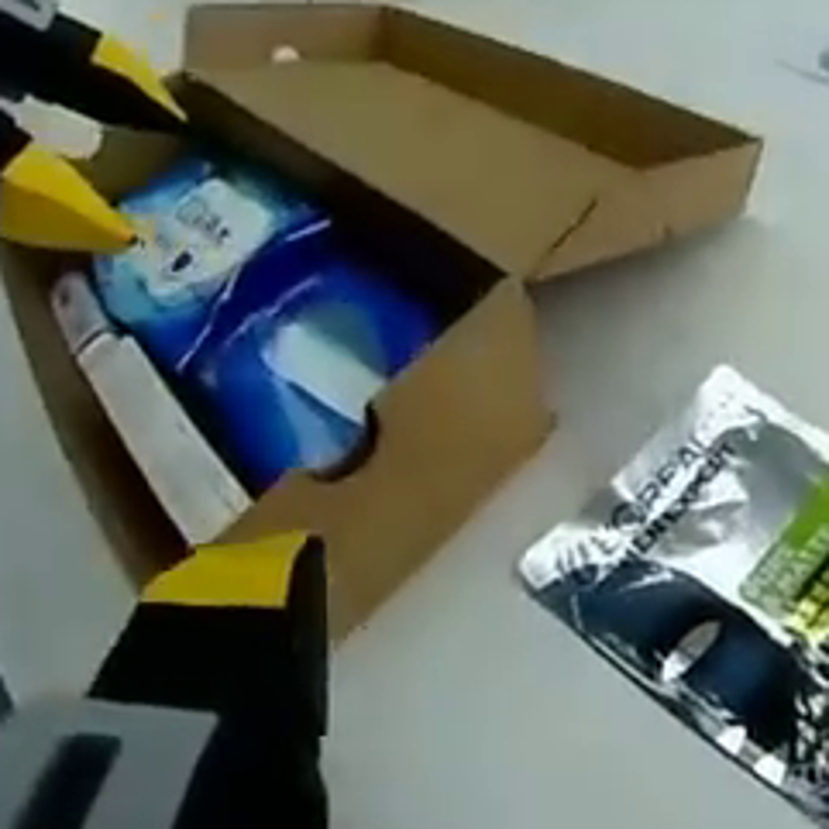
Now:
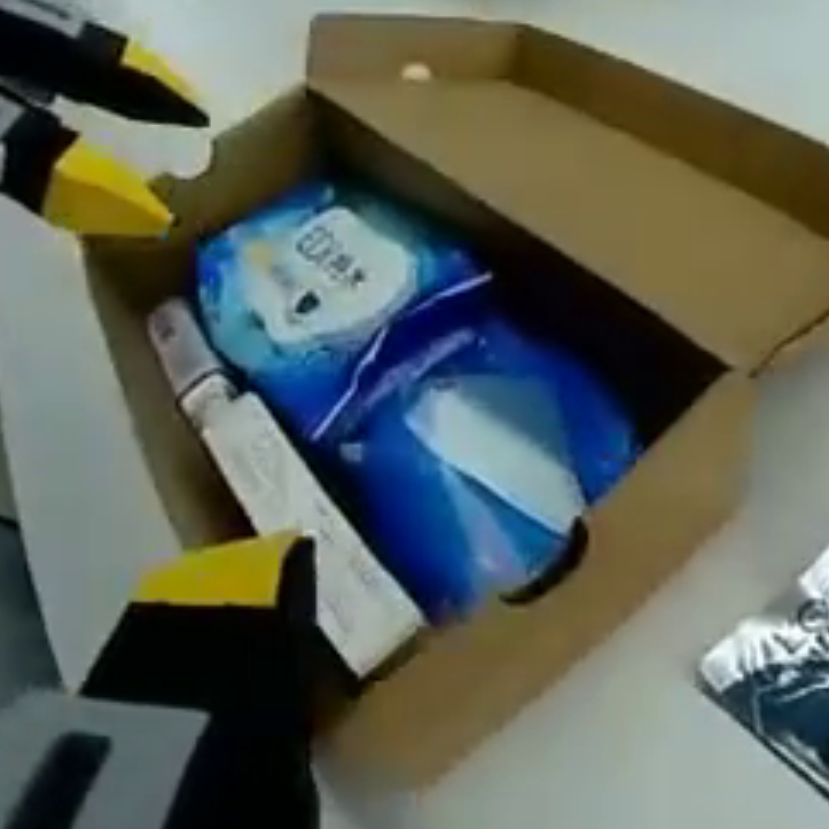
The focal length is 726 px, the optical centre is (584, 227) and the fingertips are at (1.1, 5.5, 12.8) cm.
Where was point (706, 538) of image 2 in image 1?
[531, 453]
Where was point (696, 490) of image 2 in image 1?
[494, 393]
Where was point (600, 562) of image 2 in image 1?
[397, 449]
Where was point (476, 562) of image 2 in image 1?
[302, 459]
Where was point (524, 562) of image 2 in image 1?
[338, 452]
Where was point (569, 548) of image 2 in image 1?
[366, 435]
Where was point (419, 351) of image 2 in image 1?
[276, 297]
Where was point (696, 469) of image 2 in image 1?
[490, 373]
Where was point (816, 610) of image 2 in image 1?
[631, 513]
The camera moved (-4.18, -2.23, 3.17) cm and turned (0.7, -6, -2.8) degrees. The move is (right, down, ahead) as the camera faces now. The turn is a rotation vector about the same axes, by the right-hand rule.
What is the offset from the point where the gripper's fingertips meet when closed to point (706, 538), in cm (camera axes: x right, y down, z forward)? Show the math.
Match in image 1: (531, 453)
Lens distortion: too large to triangulate
Estimated depth ≈ 24.1 cm
Right of the camera ≈ 4.4 cm
Down from the camera ≈ 11.2 cm
From the fingertips = (right, down, depth) − fingertips = (4.4, 11.2, 24.1) − (1.1, 5.5, 12.8) = (3.3, 5.7, 11.3) cm
Between the fingers? no
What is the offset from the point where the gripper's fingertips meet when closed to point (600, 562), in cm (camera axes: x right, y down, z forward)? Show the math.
Match in image 1: (397, 449)
Lens distortion: too large to triangulate
Estimated depth ≈ 18.3 cm
Right of the camera ≈ 0.4 cm
Down from the camera ≈ 9.1 cm
From the fingertips = (right, down, depth) − fingertips = (0.4, 9.1, 18.3) − (1.1, 5.5, 12.8) = (-0.7, 3.6, 5.5) cm
Between the fingers? no
